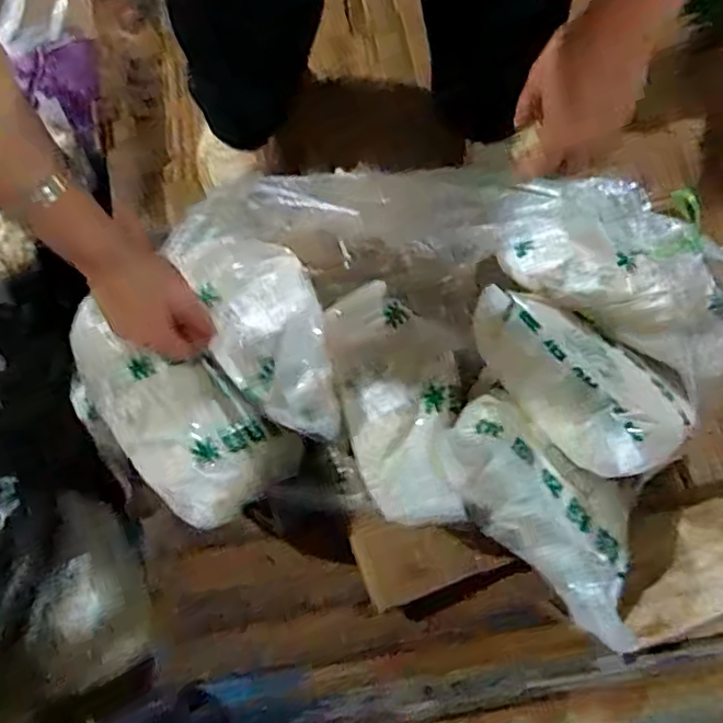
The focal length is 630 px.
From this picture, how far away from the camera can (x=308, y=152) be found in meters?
0.84

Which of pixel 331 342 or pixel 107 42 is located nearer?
pixel 331 342

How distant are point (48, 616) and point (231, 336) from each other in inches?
24.87

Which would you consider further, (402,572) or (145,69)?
(145,69)

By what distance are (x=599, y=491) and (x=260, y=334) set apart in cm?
36.4

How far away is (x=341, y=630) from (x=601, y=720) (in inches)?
13.34

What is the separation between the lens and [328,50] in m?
0.88

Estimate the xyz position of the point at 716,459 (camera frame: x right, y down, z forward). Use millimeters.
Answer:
(414, 114, 732)

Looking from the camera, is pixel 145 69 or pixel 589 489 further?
pixel 145 69

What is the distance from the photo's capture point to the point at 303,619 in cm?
72.4

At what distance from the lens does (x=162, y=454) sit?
63.3 centimetres

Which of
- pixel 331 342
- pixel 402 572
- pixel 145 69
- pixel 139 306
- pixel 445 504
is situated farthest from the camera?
pixel 145 69

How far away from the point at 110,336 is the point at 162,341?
0.480 feet

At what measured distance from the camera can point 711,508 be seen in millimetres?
751

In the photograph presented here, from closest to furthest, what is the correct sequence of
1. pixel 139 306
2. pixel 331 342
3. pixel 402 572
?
1. pixel 139 306
2. pixel 331 342
3. pixel 402 572

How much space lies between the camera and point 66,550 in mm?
992

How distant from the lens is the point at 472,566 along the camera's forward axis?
0.69 metres

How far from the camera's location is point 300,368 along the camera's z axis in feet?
1.96

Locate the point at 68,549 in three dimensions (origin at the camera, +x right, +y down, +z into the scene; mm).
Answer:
(-464, 297, 994)

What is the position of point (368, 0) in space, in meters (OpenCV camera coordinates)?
(0.010, -0.508, 0.884)

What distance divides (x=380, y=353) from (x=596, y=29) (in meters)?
0.33

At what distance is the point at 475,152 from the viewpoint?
835mm

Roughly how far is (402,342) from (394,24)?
0.52m
